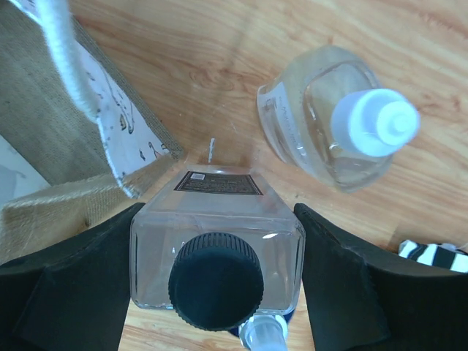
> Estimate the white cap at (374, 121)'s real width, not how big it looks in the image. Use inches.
1.5
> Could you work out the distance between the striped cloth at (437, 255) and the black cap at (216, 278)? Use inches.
13.4
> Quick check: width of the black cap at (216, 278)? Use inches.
1.2
